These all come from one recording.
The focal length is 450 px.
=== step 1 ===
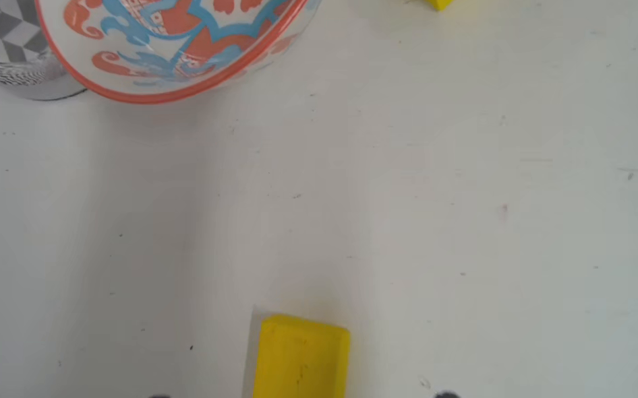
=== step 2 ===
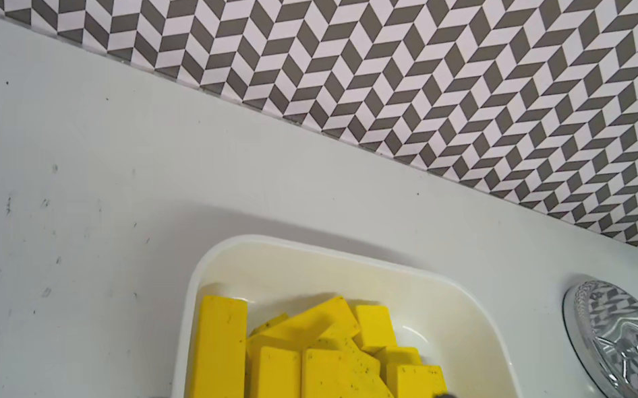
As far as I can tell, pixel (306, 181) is 46.9 centimeters from the camera.
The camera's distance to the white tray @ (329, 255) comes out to 34.9 centimeters.
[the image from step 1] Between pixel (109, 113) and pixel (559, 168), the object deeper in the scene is pixel (109, 113).
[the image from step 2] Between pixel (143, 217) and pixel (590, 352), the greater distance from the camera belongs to pixel (590, 352).
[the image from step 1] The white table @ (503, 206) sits 15.8 centimeters from the camera.
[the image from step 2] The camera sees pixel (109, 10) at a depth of 40.8 centimeters.
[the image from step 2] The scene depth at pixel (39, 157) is 33.7 centimeters.
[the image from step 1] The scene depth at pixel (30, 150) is 22.6 centimeters.
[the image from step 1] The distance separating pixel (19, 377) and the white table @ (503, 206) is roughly 23.2 centimeters.
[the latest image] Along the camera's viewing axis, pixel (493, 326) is 38.2 centimeters out.
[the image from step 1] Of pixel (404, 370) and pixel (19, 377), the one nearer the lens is pixel (404, 370).
